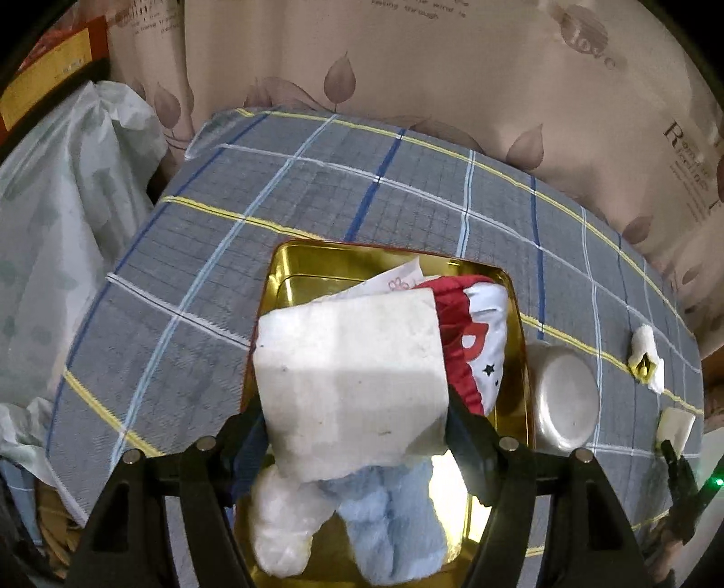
Question: Which of these two is further from the camera: the spot at x=278, y=228, the spot at x=207, y=480?
Answer: the spot at x=278, y=228

Question: is the camera less than 300 millimeters away from the spot at x=200, y=330
Write 1 for yes and 0 for no.
Answer: 1

Question: Are the camera and the spot at x=405, y=184 separated by more than 500 millimeters? Write 1 for yes and 0 for no.
Answer: 0

Question: The spot at x=563, y=148 and the spot at x=207, y=480: distance? (in millimeters)
Answer: around 483 millimeters

Question: What depth would a depth sensor at the camera report for the spot at x=226, y=169? (in millimeters)
Answer: around 270 millimeters

Question: Give me the depth of the spot at x=563, y=148. (in millimeters)
Answer: around 263 millimeters

Question: What's the depth to the spot at x=252, y=132? (in millimeters)
Answer: around 308 millimeters

